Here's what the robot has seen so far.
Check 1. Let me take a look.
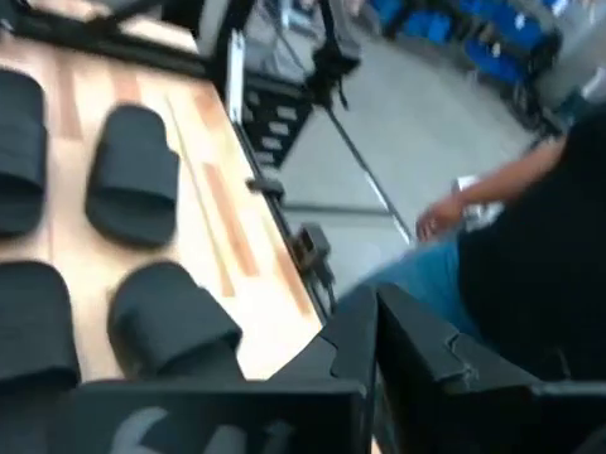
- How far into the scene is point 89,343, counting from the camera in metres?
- approx. 0.39 metres
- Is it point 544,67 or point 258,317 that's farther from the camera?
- point 544,67
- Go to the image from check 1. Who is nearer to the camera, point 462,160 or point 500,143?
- point 462,160
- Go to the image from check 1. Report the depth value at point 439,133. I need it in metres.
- approx. 3.98 metres
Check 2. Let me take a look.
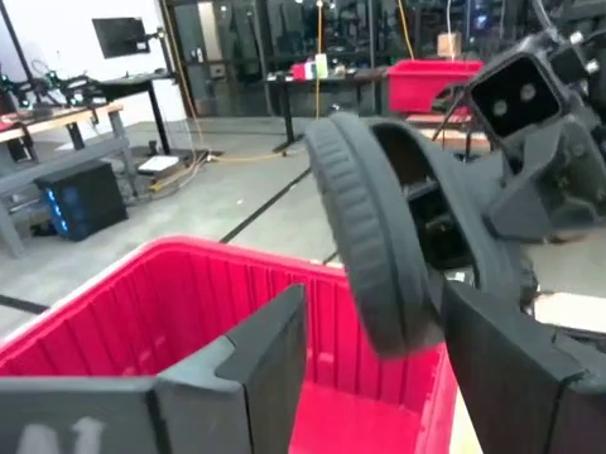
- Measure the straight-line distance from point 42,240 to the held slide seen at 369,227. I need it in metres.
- approx. 3.65 metres
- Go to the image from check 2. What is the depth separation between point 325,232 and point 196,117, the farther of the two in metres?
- approx. 3.03 metres
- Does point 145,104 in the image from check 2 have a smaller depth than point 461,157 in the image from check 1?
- no
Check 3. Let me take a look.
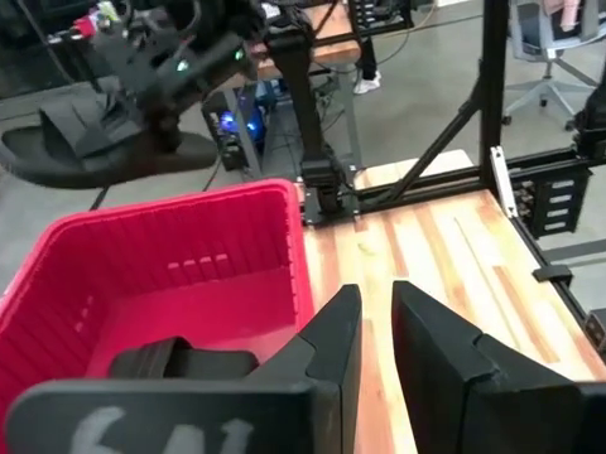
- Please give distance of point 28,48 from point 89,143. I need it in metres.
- approx. 5.73 metres
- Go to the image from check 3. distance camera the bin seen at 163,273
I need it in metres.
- approx. 0.84 metres
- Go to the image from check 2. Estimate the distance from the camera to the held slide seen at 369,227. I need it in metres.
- approx. 0.13 metres
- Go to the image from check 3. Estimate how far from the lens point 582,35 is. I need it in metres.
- approx. 2.30 metres
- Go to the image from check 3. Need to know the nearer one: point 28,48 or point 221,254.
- point 221,254
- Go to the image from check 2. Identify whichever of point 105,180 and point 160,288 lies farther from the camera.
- point 105,180
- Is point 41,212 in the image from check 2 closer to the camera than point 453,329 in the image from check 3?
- no
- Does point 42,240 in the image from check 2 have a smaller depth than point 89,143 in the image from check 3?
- no
